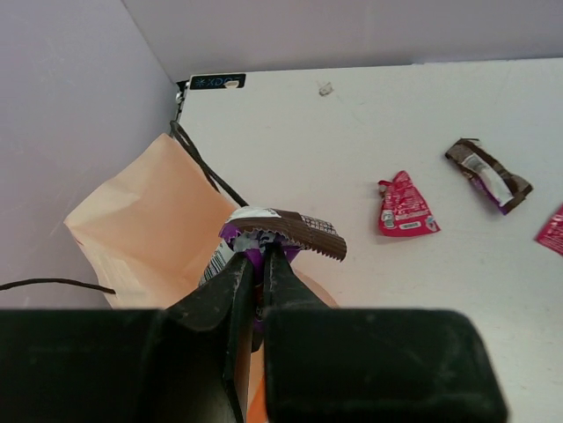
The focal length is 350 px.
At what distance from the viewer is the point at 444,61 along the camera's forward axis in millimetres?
599

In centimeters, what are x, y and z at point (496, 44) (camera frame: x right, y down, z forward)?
(36.3, -27.8, 55.8)

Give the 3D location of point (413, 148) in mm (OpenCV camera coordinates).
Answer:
(216, -104, 539)

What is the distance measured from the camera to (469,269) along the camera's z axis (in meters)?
0.457

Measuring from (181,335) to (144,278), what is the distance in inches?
10.78

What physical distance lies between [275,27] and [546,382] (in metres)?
0.620

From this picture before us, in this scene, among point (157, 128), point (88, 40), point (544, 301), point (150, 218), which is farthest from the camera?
point (157, 128)

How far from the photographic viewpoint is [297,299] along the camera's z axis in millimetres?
87

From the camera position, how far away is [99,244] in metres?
0.274

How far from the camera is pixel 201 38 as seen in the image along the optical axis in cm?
60.4

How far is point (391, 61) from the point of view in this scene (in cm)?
61.3

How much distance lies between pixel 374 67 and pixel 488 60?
0.191 meters

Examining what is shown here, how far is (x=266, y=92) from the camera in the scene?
63.3 centimetres

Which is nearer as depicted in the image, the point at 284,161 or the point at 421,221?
the point at 421,221

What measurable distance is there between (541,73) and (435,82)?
16.1 centimetres

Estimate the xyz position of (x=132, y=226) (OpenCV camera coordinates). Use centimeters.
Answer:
(-12.9, 1.0, 31.3)

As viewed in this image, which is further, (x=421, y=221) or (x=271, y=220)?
(x=421, y=221)

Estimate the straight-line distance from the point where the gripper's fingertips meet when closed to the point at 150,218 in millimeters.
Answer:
214

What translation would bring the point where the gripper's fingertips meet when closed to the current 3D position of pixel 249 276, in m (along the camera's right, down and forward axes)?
(-0.003, 0.003, -0.040)

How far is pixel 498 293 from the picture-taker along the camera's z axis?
1.444ft

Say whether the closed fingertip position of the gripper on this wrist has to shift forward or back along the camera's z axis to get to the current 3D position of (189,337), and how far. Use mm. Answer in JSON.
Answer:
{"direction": "back", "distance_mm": 106}

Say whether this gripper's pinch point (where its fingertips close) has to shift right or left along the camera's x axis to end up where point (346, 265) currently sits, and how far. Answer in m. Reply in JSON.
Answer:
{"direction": "right", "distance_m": 0.106}

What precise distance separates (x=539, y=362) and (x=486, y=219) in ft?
0.604

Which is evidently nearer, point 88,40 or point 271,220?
point 271,220

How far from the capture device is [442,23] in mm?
534

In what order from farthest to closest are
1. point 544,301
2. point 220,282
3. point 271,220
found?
point 544,301 → point 271,220 → point 220,282

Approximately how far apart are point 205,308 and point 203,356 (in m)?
0.033
